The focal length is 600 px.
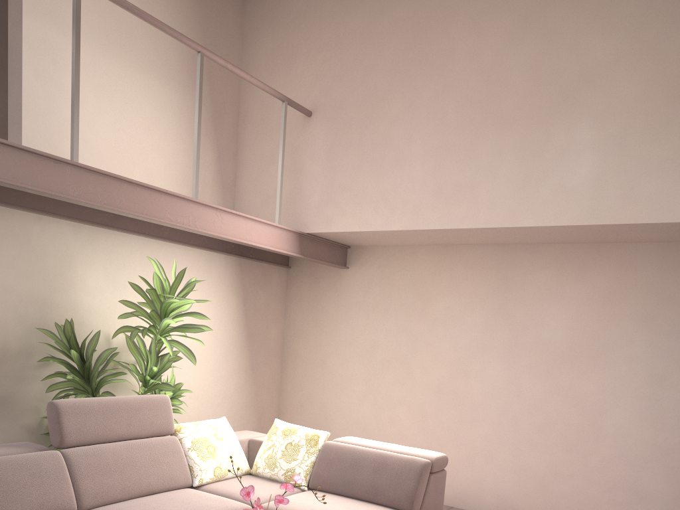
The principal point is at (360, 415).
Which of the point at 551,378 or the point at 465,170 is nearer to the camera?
the point at 465,170

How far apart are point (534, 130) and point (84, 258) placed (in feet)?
10.5

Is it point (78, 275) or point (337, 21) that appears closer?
point (78, 275)

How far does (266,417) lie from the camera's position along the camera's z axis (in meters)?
6.07

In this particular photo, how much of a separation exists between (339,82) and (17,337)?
3.10 meters

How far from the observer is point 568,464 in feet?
15.5

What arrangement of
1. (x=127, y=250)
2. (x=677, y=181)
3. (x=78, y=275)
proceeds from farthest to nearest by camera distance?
(x=127, y=250)
(x=78, y=275)
(x=677, y=181)

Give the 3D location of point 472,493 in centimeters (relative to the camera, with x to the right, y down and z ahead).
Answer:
(96, 66, 516)

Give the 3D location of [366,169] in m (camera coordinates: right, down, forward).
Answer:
(0.05, -1.93, 4.71)

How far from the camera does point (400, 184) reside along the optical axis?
4.56m

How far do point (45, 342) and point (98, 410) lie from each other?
3.29 ft

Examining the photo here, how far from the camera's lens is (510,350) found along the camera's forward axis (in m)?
4.90

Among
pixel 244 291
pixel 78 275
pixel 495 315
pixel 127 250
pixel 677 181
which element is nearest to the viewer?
pixel 677 181

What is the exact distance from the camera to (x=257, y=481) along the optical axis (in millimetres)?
4040

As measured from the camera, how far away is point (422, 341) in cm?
531

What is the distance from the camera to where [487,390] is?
198 inches

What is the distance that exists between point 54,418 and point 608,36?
3.99 m

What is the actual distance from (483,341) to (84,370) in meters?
3.04

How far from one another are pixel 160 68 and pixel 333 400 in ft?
10.1

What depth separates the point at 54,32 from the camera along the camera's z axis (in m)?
3.90

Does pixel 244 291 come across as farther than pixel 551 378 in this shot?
Yes

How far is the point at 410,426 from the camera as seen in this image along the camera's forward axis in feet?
17.8

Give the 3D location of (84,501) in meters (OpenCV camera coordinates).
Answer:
(-1.46, 0.45, 3.17)
